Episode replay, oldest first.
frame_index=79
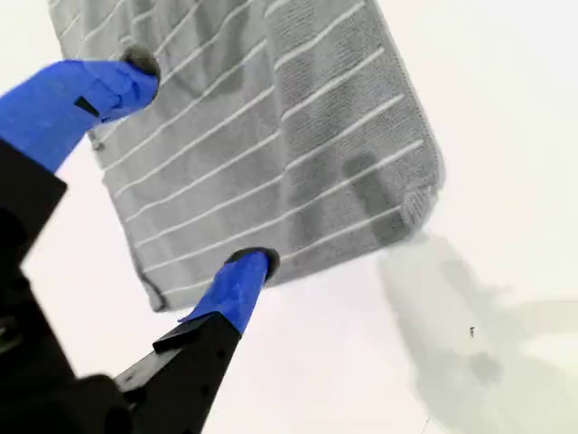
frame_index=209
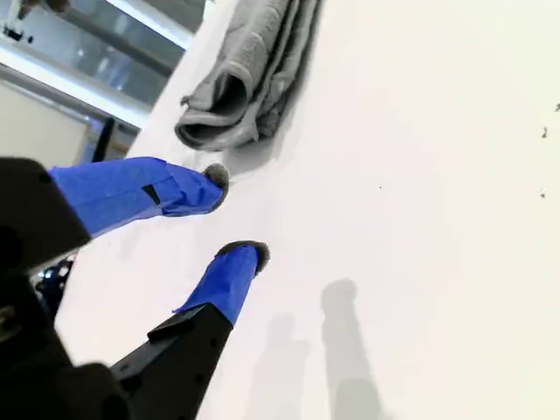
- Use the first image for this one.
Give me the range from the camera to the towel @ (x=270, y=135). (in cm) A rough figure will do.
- 25 centimetres
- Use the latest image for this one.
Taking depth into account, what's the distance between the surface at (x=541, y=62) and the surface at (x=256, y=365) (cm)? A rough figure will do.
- 18 centimetres
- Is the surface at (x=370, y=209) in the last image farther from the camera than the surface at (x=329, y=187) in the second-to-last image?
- no
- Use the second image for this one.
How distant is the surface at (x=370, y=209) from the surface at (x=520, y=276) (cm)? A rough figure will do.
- 7 centimetres
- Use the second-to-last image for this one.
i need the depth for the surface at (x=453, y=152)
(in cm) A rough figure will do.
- 20 centimetres
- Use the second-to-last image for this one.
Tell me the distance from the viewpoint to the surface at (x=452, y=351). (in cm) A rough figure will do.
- 21 centimetres
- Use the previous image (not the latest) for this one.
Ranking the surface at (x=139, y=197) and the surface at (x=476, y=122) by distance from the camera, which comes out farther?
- the surface at (x=139, y=197)
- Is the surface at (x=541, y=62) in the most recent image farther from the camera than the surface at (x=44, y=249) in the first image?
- no
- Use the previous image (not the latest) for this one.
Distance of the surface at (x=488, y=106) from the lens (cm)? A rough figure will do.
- 19 centimetres
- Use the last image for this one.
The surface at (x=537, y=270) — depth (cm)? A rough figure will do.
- 11 centimetres
